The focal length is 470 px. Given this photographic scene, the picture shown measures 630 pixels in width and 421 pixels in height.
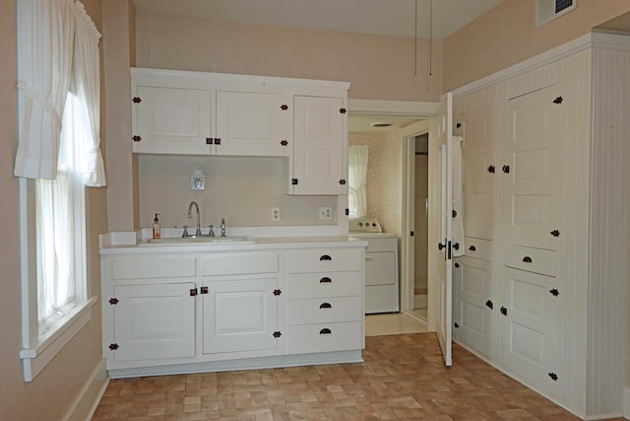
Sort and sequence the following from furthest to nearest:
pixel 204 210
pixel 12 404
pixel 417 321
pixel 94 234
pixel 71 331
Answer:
pixel 417 321, pixel 204 210, pixel 94 234, pixel 71 331, pixel 12 404

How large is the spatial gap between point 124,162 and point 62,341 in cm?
155

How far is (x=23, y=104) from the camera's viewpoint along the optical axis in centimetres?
178

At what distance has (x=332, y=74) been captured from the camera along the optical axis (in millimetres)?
4211

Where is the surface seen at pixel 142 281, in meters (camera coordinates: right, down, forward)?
(-1.22, 0.50, 3.32)

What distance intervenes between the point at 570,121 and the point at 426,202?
120 inches

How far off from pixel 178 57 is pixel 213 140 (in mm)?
837

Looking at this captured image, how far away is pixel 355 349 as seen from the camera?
147 inches

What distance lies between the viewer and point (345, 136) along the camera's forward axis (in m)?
3.88

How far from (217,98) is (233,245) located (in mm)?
1143

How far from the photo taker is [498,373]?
11.5 ft

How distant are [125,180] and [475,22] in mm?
3120

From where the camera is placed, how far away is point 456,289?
4180 millimetres

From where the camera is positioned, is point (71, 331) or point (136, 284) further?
point (136, 284)

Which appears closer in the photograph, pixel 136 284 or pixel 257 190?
pixel 136 284

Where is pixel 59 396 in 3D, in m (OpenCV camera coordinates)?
(-1.23, 0.90, 2.26)

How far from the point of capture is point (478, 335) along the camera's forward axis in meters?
3.85

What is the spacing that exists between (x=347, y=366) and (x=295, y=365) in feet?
1.34

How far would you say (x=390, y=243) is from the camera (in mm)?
5539

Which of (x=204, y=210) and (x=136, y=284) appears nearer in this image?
(x=136, y=284)

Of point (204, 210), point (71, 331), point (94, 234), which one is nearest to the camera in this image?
point (71, 331)

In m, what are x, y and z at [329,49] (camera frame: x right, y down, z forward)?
(0.13, -1.44, 4.20)

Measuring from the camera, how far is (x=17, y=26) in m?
1.78
